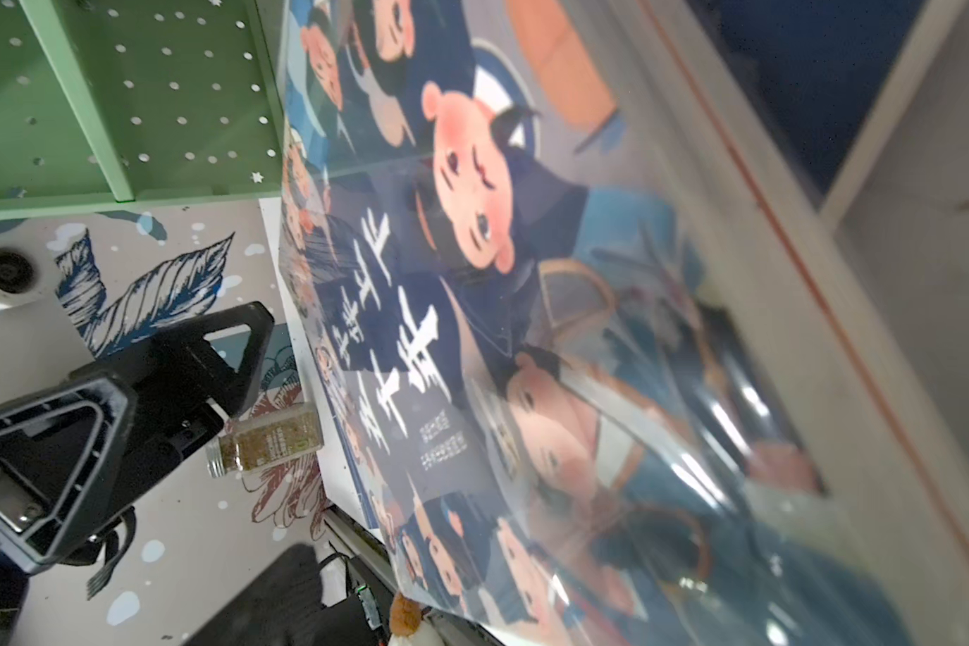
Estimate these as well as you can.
Query: how far left-right is the cartoon-cover book located at (595, 494) relative to the hand
(in millimetres) A rough figure will do. Answer in a sentence.
Result: The TCP must translate sideways to align with the cartoon-cover book located at (595, 494), by 10 millimeters right.
Query: How much up or down, in gripper terms, separates the jaws' aim from the cartoon-cover book located at (595, 494)? (in millimetres) A rough figure will do. Answer in a sentence.
Result: In the end effector's frame, the cartoon-cover book located at (595, 494)'s up/down displacement from the approach line is 27 millimeters up.
Query: Depth estimate for the cartoon-cover book located at (595, 494), please. (in millimetres) A rough figure will do. Answer in a sentence.
Result: Seen from the camera, the cartoon-cover book located at (595, 494) lies at a depth of 75 millimeters.
